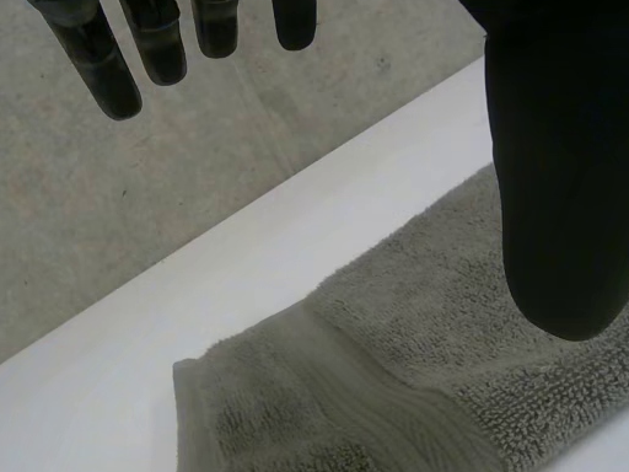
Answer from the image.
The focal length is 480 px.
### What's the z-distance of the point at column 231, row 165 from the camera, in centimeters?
The camera is separated from the point at column 231, row 165 by 66.1 cm.

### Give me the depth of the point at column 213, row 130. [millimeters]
Along the camera's viewing axis, the point at column 213, row 130 is 643 mm out.

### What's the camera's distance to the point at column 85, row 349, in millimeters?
The depth of the point at column 85, row 349 is 505 mm.

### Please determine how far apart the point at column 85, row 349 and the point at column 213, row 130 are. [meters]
The Euclidean distance from the point at column 85, row 349 to the point at column 213, row 130 measures 0.313 m.

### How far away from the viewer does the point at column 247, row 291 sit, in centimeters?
The depth of the point at column 247, row 291 is 46.3 cm.

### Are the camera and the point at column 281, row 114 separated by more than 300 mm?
Yes

